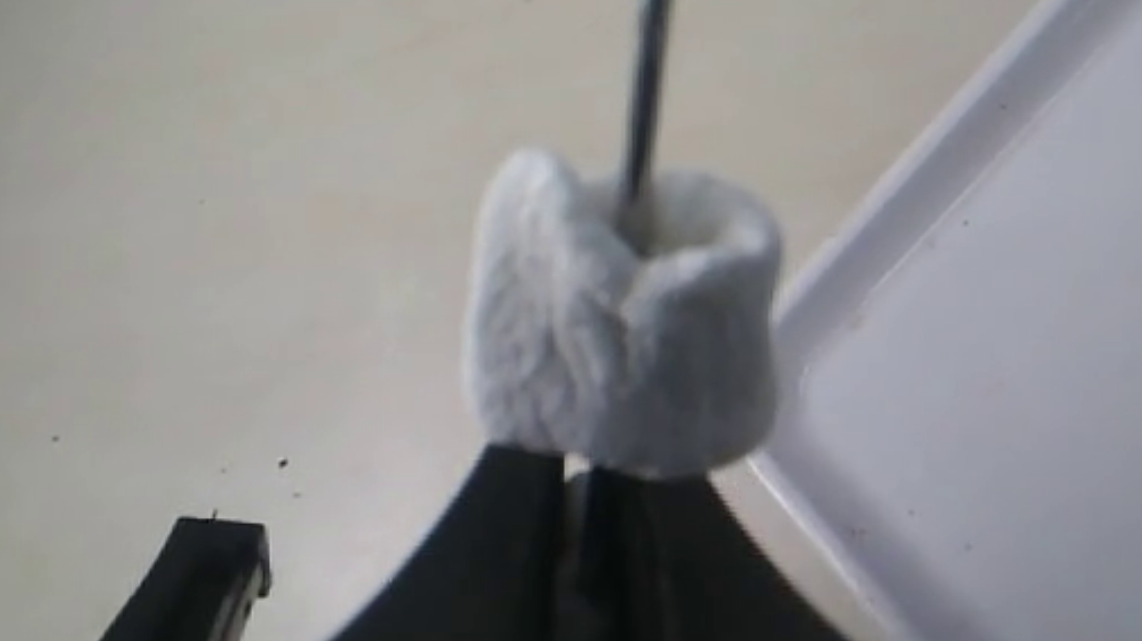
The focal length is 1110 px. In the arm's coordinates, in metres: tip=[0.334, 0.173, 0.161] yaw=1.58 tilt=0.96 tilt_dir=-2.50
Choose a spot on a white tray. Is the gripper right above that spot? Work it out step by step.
White tray: pixel (1045, 442)
Where the gripper would land: (1086, 558)
Error right in the picture ≈ -0.006 m
Error up in the picture ≈ 0.025 m
Picture right, in the arm's axes = (cos(yaw), sin(yaw)) = (cos(1.58), sin(1.58)) = (-0.009, 1.000)
Picture up, in the arm's axes = (-sin(yaw), cos(yaw)) = (-1.000, -0.009)
Move = error right · picture right + error up · picture up = -0.006 · (-0.009, 1.000) + 0.025 · (-1.000, -0.009) = (-0.025, -0.006) m
Target = tip + move = (0.334, 0.173) + (-0.025, -0.006) = (0.309, 0.167) m
Length of the move = √((-0.025)² + (-0.006)²) = 0.026 m
Lined up (within 0.02 m)? 0.026 ≥ 0.02, so no
